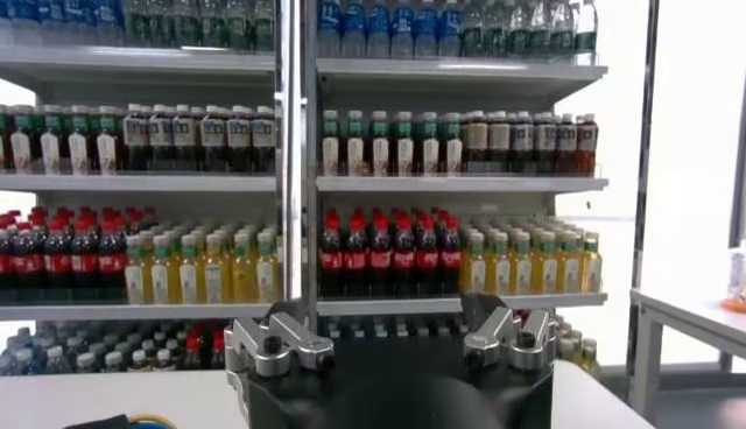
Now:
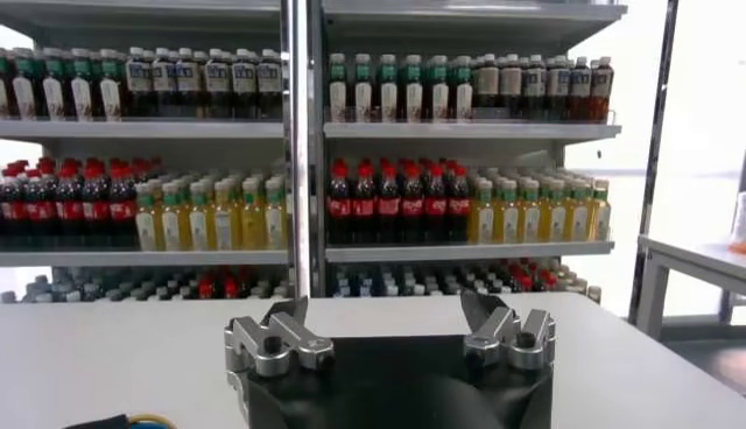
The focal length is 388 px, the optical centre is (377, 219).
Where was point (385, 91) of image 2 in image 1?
[376, 146]
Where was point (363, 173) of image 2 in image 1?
[355, 225]
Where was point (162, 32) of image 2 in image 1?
[159, 87]
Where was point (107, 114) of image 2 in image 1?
[102, 168]
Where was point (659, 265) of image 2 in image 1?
[652, 320]
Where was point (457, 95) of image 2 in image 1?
[447, 149]
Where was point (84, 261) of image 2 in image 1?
[69, 315]
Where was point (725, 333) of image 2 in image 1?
[727, 381]
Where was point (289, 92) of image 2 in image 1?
[282, 147]
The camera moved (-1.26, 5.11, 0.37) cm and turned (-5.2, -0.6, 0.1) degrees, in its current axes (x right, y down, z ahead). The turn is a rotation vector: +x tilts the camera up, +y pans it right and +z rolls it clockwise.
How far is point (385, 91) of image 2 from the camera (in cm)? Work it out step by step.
In image 1: (376, 146)
Lens distortion: small
With the camera's turn undone = (376, 146) rotated by (5.2, 0.6, -0.1) degrees = (380, 109)
Shift in y = 109 - 91 = 18 px
Pixels from centre = 109 - 219 = -110 px
Depth = (focal length · move down - pixels from centre · move ahead) / shift = (388 · 5.11 - (-110) · 0.37) / 18 = (1982.68 - (-40.7)) / 18 = 2023.38 / 18 = 112.4 cm
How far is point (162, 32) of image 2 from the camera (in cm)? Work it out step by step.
In image 1: (159, 87)
Lens distortion: small
With the camera's turn undone = (159, 87) rotated by (5.2, 0.6, -0.1) degrees = (156, 48)
Shift in y = 48 - 32 = 16 px
Pixels from centre = 48 - 219 = -171 px
Depth = (focal length · move down - pixels from centre · move ahead) / shift = (388 · 5.11 - (-171) · 0.37) / 16 = (1982.68 - (-63.27)) / 16 = 2045.95 / 16 = 127.9 cm
